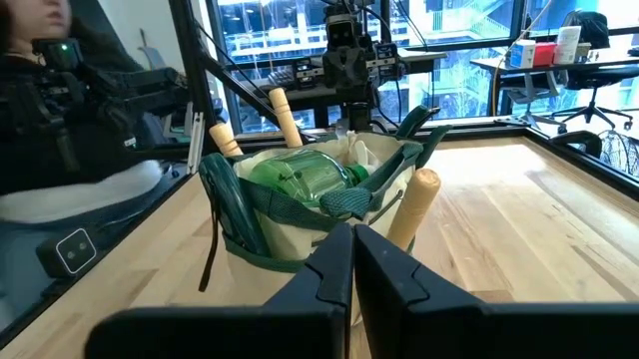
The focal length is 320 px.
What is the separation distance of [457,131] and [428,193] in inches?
25.10

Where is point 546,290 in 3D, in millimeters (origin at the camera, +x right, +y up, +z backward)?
(213, -107, -307)

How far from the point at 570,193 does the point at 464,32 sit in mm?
3573

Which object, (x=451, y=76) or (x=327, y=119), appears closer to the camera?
(x=327, y=119)

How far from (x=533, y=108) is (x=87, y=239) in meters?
3.818

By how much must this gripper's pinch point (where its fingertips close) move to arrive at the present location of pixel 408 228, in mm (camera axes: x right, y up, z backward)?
(41, -12, -90)

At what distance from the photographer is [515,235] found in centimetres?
39.0

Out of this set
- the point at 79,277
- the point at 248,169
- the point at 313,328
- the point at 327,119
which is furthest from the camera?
the point at 327,119

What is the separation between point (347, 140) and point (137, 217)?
38.9cm

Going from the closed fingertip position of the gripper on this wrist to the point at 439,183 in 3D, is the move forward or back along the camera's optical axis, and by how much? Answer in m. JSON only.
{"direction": "forward", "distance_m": 0.064}

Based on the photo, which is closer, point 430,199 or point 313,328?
point 313,328

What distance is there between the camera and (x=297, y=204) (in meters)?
0.212

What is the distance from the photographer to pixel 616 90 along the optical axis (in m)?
3.104

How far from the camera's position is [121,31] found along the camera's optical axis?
2.937 metres

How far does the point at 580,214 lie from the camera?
416 mm

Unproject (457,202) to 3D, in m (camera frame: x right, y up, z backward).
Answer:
(0.197, -0.035, -0.478)

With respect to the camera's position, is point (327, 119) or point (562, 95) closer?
point (327, 119)

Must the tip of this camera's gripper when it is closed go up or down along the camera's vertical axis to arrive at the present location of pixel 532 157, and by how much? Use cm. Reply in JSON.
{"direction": "up", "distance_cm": 6.1}

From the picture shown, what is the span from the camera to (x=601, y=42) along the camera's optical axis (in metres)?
2.966

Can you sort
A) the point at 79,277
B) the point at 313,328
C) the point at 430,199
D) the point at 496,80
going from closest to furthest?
the point at 313,328
the point at 430,199
the point at 79,277
the point at 496,80

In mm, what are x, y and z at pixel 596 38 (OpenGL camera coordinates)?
(2487, 1296, -2928)

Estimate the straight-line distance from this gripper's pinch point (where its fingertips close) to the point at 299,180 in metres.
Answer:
0.146

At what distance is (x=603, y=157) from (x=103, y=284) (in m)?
0.801

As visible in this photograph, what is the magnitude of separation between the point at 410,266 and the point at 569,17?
3.734 meters

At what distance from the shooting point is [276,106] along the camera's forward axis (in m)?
0.357

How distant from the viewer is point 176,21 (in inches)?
26.10

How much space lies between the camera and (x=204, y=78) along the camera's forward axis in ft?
2.350
